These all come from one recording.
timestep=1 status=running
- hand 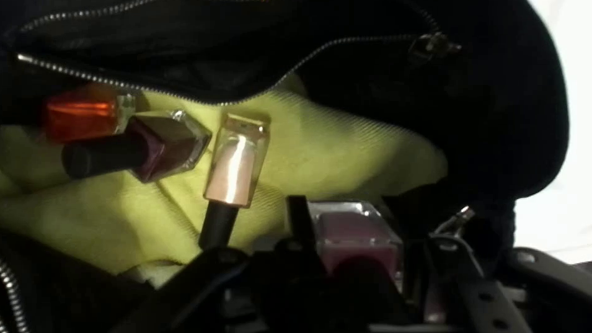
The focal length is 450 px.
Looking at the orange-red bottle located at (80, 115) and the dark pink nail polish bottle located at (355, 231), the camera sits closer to the dark pink nail polish bottle.
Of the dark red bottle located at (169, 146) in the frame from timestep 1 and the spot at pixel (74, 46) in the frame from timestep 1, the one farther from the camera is the dark red bottle located at (169, 146) in the frame from timestep 1.
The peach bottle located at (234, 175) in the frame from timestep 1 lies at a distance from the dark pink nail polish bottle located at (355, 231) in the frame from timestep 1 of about 101 millimetres.
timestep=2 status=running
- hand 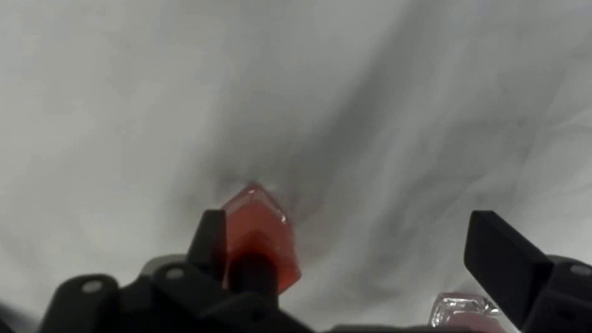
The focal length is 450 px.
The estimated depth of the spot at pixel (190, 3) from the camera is 168 millimetres.
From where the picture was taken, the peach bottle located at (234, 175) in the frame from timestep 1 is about 237 millimetres away.
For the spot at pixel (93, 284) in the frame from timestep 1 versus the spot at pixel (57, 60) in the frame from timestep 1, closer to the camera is the spot at pixel (57, 60) in the frame from timestep 1.
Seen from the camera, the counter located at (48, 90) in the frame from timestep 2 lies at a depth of 172 millimetres.
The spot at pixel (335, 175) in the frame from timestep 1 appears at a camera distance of 258 millimetres.
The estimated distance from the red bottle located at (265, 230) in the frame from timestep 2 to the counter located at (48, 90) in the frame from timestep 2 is 101 millimetres.
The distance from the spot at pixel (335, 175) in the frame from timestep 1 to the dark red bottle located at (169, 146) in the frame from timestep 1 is 94 millimetres.
